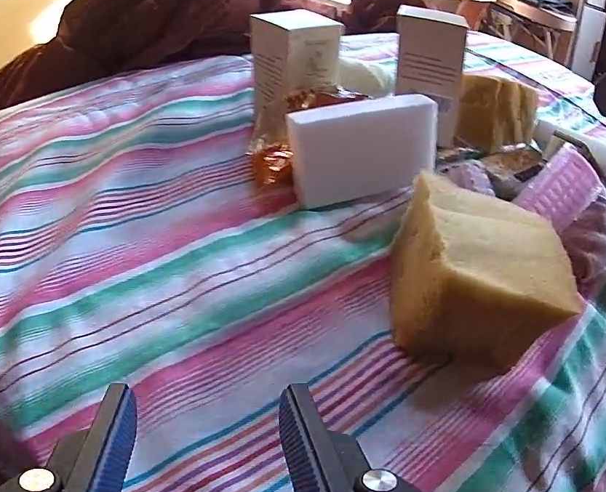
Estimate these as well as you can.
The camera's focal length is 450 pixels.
range to the surface at (422, 51) (cm): 28.5
white block position in the image: (362, 156)
